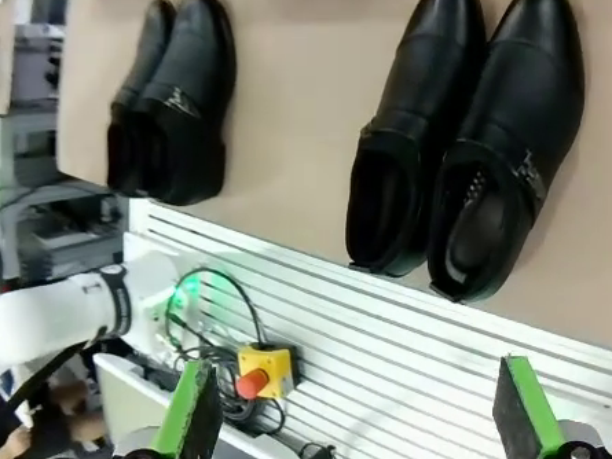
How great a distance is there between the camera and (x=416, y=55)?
15.64 inches

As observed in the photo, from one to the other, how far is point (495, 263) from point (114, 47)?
687 mm

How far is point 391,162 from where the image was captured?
389 mm

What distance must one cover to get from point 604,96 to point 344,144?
261 mm

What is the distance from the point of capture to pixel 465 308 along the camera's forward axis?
23.62 inches

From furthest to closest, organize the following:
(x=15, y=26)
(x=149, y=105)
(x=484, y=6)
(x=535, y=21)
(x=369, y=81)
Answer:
(x=15, y=26) > (x=149, y=105) > (x=369, y=81) > (x=484, y=6) > (x=535, y=21)

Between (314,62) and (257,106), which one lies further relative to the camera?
(257,106)

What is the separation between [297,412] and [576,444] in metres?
0.766

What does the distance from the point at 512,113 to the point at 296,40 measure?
10.95 inches

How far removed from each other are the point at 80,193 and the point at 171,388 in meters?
1.169

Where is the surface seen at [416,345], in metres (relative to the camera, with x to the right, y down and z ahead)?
(0.148, 0.157, 0.651)

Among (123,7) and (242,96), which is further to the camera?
(123,7)

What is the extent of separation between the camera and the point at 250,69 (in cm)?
57.4

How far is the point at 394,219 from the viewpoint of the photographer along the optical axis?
403 mm

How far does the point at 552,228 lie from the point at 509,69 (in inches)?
5.67

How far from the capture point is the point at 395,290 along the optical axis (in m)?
0.659

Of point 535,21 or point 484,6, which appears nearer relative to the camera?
point 535,21

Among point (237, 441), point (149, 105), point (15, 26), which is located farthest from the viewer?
point (15, 26)

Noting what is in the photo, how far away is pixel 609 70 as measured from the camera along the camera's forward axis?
34.2 centimetres

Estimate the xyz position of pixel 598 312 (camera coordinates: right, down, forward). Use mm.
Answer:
(254, 72, 377)

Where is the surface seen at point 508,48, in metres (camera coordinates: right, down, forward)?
(0.155, -0.142, 0.348)

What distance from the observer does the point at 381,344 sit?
26.88 inches

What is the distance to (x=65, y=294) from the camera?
29.66 inches
